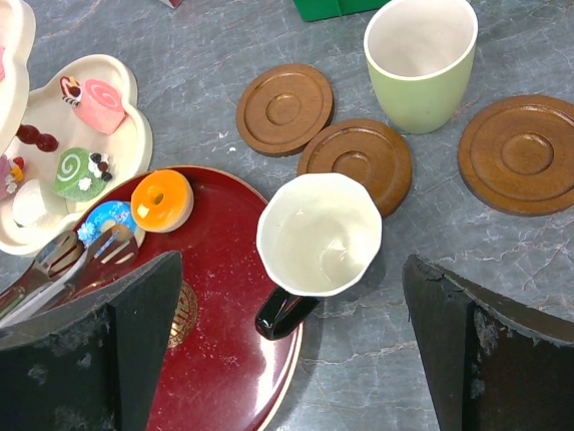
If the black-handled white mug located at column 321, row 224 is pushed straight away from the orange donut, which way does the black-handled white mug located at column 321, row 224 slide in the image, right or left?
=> right
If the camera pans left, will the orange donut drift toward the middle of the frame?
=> yes
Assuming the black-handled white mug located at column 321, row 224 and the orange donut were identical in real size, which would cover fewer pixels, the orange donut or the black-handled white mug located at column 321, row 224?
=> the orange donut
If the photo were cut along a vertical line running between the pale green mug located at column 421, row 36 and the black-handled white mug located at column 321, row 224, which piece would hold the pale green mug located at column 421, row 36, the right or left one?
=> right
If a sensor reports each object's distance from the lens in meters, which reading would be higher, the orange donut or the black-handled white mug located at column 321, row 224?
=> the orange donut
